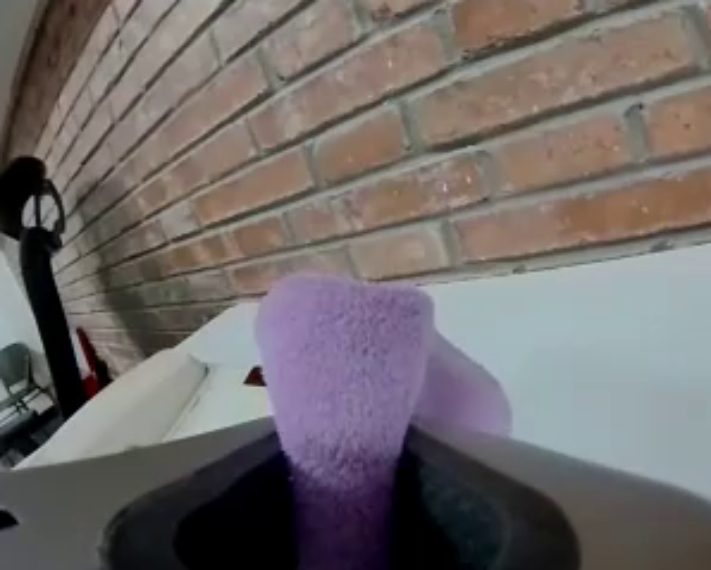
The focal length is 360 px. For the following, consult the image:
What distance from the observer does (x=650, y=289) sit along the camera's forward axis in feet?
0.713

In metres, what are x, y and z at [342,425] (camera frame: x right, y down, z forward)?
(-0.003, 0.031, 0.079)

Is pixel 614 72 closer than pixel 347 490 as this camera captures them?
No

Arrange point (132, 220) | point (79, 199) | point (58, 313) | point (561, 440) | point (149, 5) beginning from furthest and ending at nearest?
point (79, 199) → point (132, 220) → point (58, 313) → point (149, 5) → point (561, 440)

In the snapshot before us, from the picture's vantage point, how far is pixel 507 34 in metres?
0.226

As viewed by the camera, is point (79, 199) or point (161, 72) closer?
point (161, 72)

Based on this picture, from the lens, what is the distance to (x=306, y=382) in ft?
0.266

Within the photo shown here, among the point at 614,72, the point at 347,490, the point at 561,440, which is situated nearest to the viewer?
the point at 347,490

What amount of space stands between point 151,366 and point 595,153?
1.136ft

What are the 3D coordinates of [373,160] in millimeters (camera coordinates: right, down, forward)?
(18, -120, 336)

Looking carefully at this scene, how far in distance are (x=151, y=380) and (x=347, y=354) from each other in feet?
0.503

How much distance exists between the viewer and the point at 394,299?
0.083 metres

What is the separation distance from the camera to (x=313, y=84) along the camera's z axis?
32.3 centimetres

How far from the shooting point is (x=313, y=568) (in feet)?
0.286

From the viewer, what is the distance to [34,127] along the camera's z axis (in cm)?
73.7

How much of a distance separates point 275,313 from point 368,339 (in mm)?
23

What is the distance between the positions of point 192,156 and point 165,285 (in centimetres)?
31.7

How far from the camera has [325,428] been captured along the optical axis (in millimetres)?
79

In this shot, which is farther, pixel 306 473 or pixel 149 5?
pixel 149 5

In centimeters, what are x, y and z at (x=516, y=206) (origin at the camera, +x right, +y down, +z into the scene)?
(14.0, -6.6, 29.3)

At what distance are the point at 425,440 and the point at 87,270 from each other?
1.163 metres

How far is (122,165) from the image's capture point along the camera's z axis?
0.565 metres

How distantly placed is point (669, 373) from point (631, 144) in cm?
17.3
